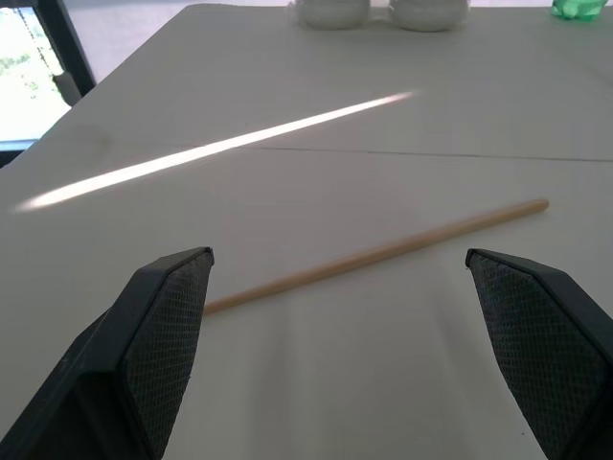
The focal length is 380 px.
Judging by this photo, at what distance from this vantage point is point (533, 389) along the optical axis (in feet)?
0.240

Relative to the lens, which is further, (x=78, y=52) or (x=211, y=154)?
(x=78, y=52)

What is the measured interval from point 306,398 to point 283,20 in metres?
0.555

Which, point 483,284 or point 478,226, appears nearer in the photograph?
point 483,284

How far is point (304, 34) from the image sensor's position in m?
0.503

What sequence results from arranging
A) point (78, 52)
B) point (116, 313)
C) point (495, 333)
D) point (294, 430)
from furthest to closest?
point (78, 52) > point (294, 430) > point (495, 333) > point (116, 313)

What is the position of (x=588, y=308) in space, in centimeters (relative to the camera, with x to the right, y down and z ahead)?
(5.0, 1.3, 6.6)

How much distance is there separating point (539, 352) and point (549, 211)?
19.7 cm

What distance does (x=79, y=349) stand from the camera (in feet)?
0.196

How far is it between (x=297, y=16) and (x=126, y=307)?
576mm

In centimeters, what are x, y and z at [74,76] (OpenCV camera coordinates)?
(-57.5, -38.9, 92.5)

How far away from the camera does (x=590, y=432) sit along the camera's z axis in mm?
61

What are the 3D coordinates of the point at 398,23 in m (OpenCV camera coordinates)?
(0.124, -0.284, 0.508)

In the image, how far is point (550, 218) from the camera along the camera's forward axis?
22.9 centimetres

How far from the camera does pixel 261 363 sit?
164 mm

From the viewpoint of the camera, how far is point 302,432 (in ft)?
0.454

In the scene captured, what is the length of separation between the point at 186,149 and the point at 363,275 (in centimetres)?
18.7

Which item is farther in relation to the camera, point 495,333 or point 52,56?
point 52,56

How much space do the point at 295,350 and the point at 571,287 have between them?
0.119 m

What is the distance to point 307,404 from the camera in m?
0.148

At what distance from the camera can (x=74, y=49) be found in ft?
2.913

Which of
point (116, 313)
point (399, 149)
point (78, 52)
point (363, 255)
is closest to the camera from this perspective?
point (116, 313)
